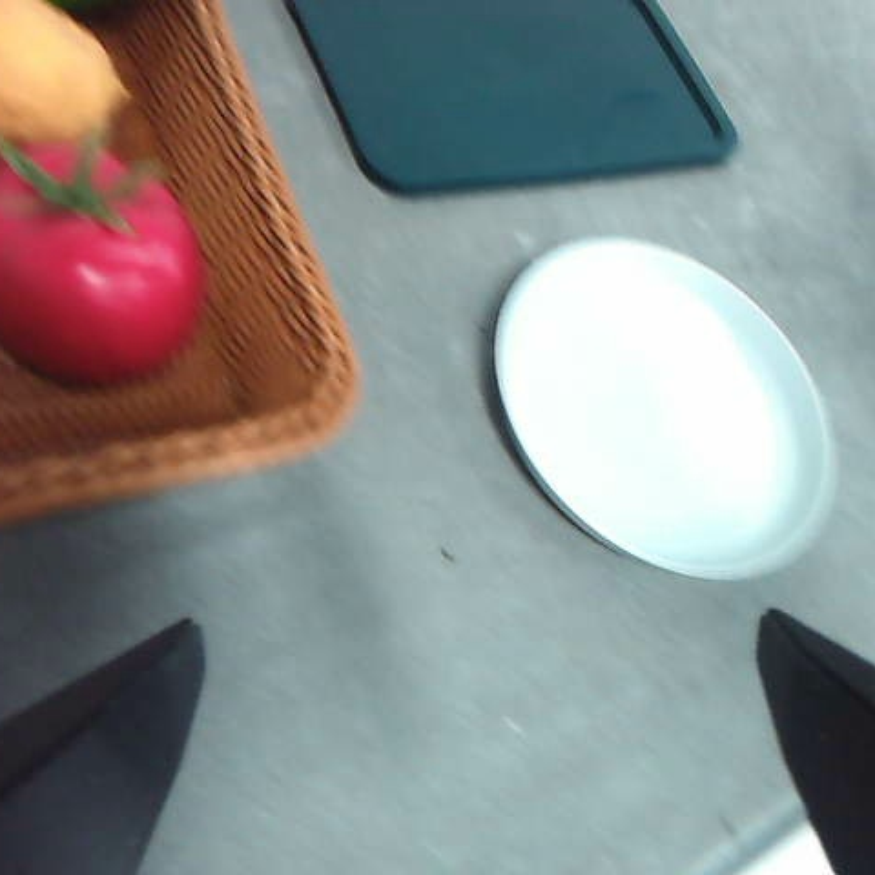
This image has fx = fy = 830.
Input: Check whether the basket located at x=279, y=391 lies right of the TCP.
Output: no
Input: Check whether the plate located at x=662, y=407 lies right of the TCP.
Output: yes
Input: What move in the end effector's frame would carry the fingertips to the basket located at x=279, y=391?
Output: 3.1 inches left, 0.9 inches down and 7.9 inches forward
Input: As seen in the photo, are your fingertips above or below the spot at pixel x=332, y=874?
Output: above
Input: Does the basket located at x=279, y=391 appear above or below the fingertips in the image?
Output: above
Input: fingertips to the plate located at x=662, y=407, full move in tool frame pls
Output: 3.6 inches right, 2.5 inches down and 12.0 inches forward
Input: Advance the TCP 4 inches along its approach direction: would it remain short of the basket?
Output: yes
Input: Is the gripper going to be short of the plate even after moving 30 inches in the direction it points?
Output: no
